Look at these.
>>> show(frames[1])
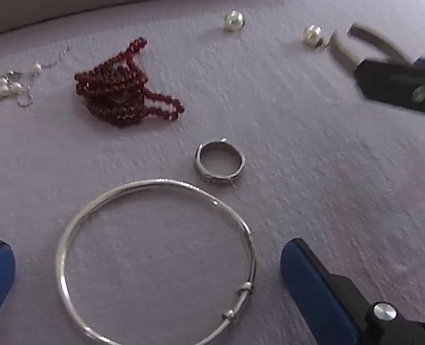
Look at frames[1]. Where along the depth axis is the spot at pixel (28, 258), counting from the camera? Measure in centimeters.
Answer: Roughly 10.7 centimetres.
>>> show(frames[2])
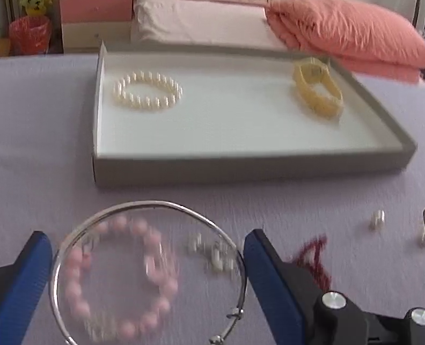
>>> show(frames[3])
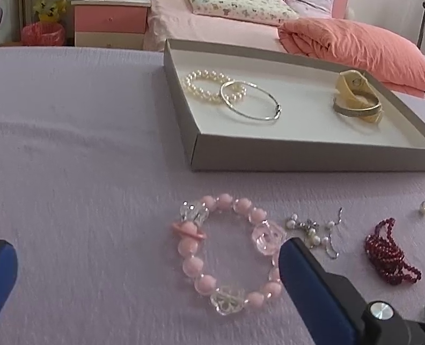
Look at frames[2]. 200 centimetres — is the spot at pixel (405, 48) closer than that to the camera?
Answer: Yes
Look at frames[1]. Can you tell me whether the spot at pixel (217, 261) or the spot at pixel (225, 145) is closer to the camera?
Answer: Pretty sure it's the spot at pixel (217, 261).
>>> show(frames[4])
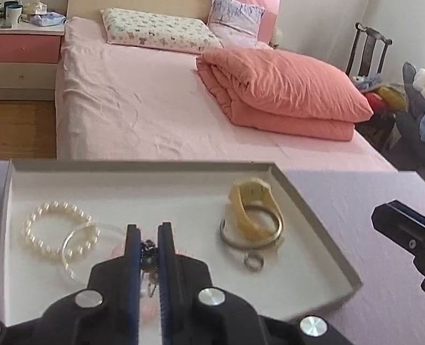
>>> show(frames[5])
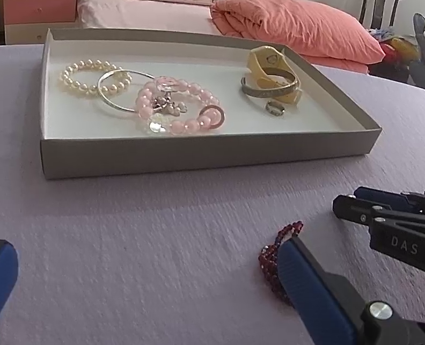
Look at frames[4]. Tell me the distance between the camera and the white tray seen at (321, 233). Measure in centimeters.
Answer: It's 36.7 centimetres away.
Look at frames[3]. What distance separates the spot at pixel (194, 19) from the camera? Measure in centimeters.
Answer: About 160.0 centimetres from the camera.
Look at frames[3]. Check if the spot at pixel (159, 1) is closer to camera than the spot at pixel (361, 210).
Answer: No
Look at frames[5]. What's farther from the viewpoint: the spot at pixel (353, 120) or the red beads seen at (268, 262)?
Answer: The spot at pixel (353, 120) is more distant.
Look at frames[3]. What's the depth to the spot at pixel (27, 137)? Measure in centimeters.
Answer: Depth: 24.7 centimetres.
